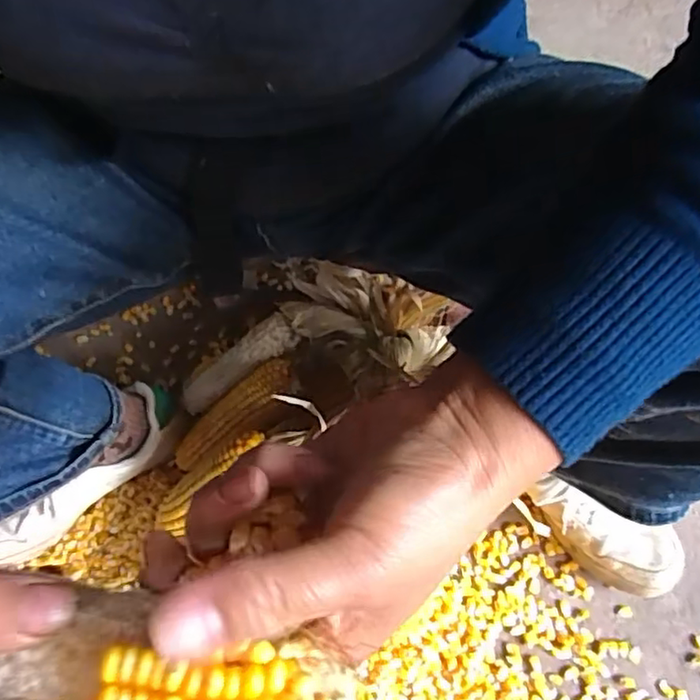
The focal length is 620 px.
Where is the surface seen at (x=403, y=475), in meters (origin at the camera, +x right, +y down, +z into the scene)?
(0.015, 0.035, 0.175)

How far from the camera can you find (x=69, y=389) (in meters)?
0.490

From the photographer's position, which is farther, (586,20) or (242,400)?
(586,20)

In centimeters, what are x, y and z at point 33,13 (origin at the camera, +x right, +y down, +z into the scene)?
(-10.2, -10.9, 19.9)

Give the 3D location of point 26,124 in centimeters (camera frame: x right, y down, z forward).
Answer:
(-19.8, -13.8, 37.8)

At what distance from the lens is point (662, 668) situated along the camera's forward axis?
0.562 m

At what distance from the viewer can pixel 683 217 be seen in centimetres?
19.1

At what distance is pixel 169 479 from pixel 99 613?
0.467 m

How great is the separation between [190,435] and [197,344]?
0.490ft

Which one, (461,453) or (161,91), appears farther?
(161,91)

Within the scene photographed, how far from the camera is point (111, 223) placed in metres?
0.403

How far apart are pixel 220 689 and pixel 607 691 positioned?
1.732 ft

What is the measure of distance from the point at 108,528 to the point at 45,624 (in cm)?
48.3

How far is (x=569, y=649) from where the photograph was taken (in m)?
0.569

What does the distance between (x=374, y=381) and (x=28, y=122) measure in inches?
12.03

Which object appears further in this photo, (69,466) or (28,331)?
(69,466)

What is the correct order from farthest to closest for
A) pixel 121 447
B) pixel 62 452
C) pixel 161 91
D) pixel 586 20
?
pixel 586 20 > pixel 121 447 > pixel 62 452 > pixel 161 91

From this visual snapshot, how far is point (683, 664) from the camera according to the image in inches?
22.14

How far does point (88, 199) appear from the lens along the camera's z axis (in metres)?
0.390

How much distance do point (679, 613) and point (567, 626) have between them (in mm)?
109

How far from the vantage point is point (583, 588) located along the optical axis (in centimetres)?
59.6

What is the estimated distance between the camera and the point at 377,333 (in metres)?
0.565

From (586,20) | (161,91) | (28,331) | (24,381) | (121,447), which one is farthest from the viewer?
(586,20)
